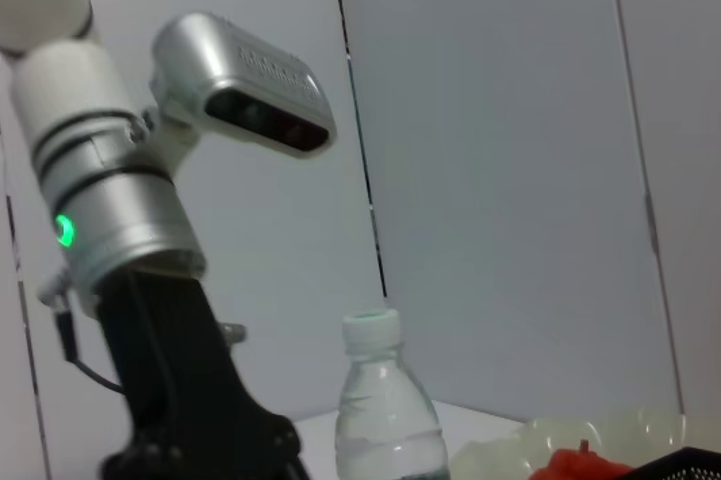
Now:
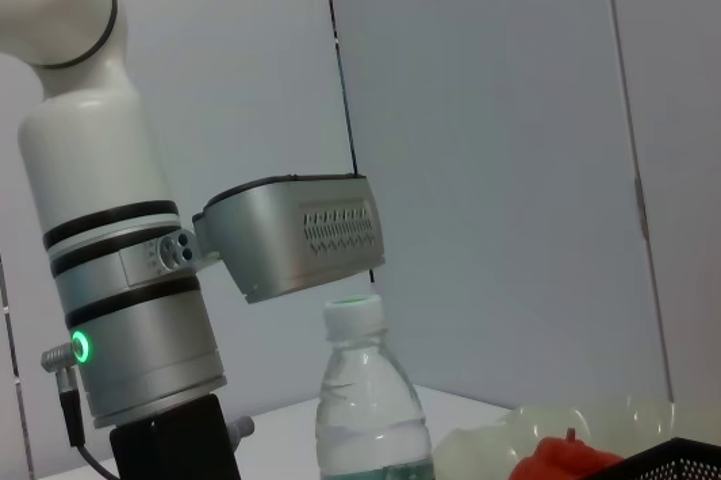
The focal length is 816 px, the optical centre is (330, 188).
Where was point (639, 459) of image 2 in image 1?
[650, 468]
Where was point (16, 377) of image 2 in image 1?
[36, 393]
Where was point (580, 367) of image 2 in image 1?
[592, 379]
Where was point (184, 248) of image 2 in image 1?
moved
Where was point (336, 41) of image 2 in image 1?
[347, 56]
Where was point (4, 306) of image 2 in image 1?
[24, 322]
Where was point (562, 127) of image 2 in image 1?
[571, 143]
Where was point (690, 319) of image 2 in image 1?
[700, 332]
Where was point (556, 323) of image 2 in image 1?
[568, 336]
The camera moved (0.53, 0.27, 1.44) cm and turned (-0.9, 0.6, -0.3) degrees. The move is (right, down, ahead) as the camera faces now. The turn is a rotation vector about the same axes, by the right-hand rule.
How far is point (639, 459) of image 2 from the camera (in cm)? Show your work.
Same point in image 1: (650, 468)
Lens distortion: small
With the camera's turn undone = (650, 468) rotated by (0.9, -0.6, 0.3) degrees = (637, 454)
Parallax in y = 454 - 459 = -5 px, too small to triangulate
Depth ~ 34.3 cm
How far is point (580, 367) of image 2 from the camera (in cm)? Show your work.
Same point in image 1: (592, 379)
Lens distortion: small
With the camera's turn undone = (592, 379) rotated by (0.9, -0.6, 0.3) degrees = (581, 366)
Parallax in x = 581 - 580 = 1 px, too small to triangulate
Depth ~ 72.0 cm
